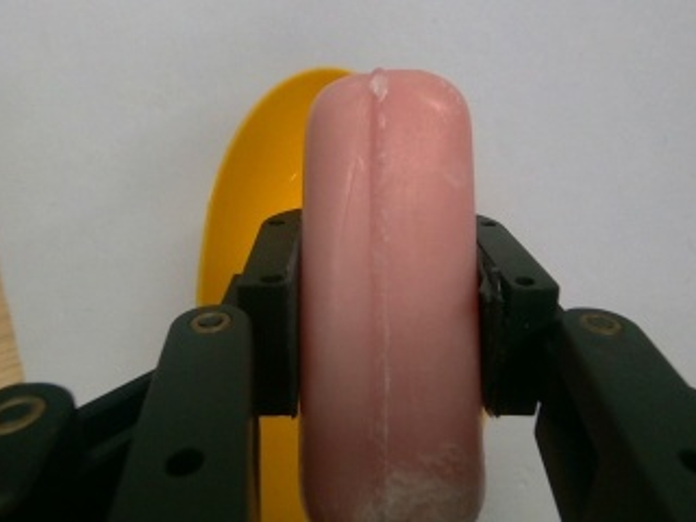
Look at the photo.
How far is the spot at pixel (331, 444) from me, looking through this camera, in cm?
7.0
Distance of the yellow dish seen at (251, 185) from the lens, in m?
0.135
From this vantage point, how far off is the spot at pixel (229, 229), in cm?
12.9
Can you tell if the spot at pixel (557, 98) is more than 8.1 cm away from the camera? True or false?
True.
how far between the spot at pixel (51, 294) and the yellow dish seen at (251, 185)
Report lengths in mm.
95
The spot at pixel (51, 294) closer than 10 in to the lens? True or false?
True.
